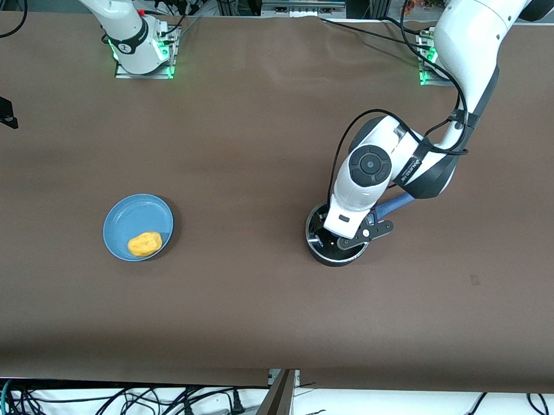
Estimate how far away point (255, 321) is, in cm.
100.5
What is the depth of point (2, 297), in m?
1.03
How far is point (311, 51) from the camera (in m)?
1.28
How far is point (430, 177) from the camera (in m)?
0.64
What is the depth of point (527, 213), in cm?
110.3
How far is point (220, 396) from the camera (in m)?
0.95
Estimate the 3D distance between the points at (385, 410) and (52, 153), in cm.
121.5
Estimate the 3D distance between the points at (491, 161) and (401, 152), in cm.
66.2
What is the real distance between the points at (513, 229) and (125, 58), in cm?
129.4
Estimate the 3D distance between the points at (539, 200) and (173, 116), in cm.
115.2
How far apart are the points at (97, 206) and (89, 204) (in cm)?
2.3
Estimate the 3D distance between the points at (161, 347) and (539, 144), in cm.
126.5
